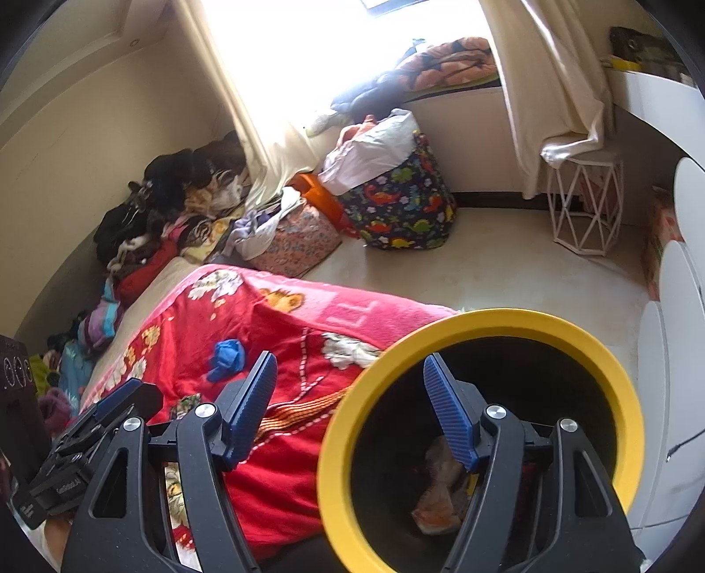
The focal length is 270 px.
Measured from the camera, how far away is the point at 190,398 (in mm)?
324

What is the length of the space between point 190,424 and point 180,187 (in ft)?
6.175

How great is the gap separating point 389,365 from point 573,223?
121.6 centimetres

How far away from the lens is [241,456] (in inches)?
2.77

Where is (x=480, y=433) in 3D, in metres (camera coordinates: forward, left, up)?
(0.070, -0.041, -0.046)

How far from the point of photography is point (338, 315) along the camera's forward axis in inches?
14.56

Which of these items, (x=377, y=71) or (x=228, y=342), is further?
(x=377, y=71)

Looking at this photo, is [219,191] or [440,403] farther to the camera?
[219,191]

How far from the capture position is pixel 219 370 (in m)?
0.344

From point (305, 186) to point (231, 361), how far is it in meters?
1.415

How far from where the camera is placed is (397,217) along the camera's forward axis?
1.138 meters

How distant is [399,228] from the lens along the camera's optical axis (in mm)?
1176

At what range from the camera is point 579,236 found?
826 mm

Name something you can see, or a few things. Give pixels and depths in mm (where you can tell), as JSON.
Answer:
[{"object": "small green wrapper", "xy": [187, 403]}, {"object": "crumpled blue wad", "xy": [227, 357], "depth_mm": 355}]

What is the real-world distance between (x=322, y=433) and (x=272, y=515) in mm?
106

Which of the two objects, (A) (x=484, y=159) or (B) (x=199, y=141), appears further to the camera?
(B) (x=199, y=141)

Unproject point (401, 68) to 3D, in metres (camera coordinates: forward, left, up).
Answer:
(0.990, -0.251, 1.096)

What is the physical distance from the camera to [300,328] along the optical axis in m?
0.351
